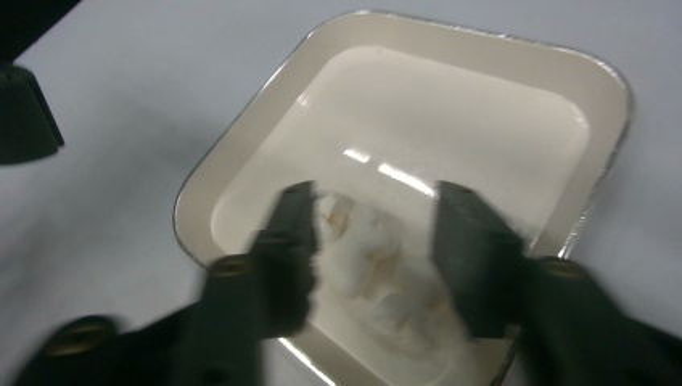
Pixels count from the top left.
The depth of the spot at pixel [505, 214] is 0.130 m.
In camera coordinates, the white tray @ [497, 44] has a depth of 0.150 m.
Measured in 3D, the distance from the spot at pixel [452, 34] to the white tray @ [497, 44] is 0.021 m.
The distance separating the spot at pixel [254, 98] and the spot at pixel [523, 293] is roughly 0.151 m.
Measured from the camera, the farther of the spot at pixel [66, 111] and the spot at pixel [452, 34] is the spot at pixel [66, 111].
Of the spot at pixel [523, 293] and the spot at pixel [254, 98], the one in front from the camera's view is the spot at pixel [523, 293].
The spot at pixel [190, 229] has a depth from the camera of 0.161 m.
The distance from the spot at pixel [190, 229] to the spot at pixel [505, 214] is 0.135 m.
